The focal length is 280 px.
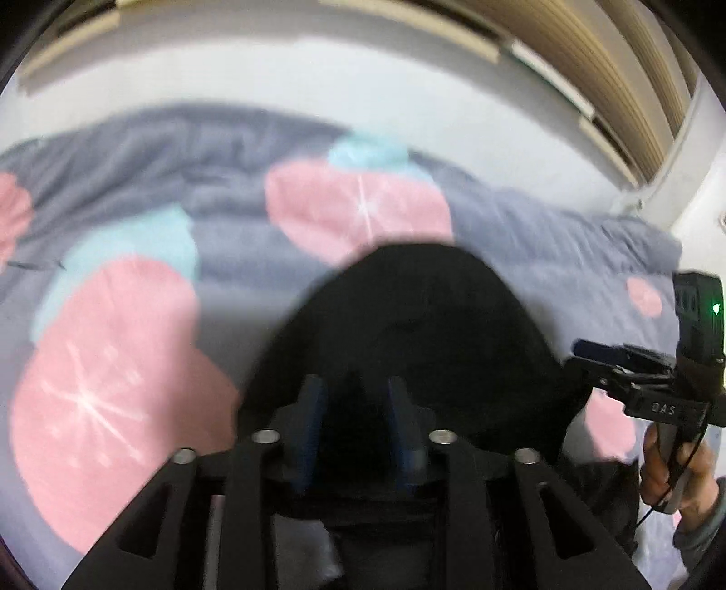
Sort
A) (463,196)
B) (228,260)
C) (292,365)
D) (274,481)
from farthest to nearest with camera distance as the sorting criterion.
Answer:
(463,196)
(228,260)
(292,365)
(274,481)

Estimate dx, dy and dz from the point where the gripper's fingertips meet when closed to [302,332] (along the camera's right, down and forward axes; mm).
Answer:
(-30, -22, 14)

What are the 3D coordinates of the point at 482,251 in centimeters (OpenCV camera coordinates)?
(14.9, -7.0, 31.3)

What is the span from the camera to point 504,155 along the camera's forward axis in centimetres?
39.0

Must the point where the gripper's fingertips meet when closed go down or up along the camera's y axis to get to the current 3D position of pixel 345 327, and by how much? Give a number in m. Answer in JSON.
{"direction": "up", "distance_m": 0.025}

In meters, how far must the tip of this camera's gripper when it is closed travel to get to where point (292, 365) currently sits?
0.034

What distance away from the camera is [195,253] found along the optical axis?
0.198 m

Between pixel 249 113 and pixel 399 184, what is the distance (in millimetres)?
204

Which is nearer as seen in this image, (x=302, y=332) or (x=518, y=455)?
(x=518, y=455)

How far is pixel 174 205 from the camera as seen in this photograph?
212mm

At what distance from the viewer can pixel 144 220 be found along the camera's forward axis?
19.4 cm

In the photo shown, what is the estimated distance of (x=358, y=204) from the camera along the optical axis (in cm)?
26.6

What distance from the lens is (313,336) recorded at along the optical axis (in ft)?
0.469

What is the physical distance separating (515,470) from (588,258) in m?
0.560

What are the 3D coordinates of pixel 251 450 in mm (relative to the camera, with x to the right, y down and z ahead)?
(-31, 40, 68)

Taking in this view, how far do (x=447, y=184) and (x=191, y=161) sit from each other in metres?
0.319

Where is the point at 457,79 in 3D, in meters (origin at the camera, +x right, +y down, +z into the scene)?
(0.133, -0.314, 0.270)

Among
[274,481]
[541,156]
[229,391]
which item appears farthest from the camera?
[541,156]

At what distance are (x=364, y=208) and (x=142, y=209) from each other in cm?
22.6

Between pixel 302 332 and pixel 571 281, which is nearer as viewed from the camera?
pixel 302 332

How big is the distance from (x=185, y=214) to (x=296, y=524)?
262 millimetres

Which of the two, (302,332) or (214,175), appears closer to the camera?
(302,332)

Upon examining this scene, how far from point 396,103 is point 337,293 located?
0.307m

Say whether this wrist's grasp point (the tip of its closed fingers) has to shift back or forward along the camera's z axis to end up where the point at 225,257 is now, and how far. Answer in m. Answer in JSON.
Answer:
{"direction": "forward", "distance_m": 0.076}

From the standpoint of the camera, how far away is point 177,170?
224mm

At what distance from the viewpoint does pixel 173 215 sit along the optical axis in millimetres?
207

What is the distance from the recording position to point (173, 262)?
0.613ft
